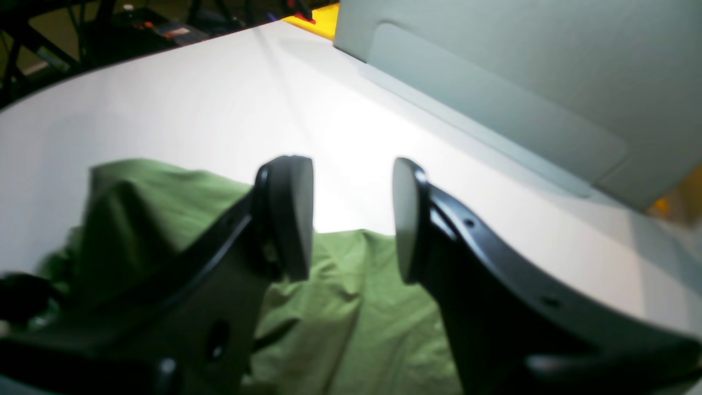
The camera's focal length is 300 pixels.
The spot at (187, 345) vs the spot at (183, 72): is the first one nearer the camera? True or false?
True.
From where this photo was taken, how far away is the pale grey panel near (521, 71)?
Depth: 54.3 cm.
Is the spot at (551, 247) out past 20 cm from the camera? True or false?
True.
Depth check: which is nearer the camera, the spot at (628, 168) or the spot at (323, 201)?
Going with the spot at (323, 201).
Camera-to-spot at (578, 217) range?
Maybe 51.9 cm.
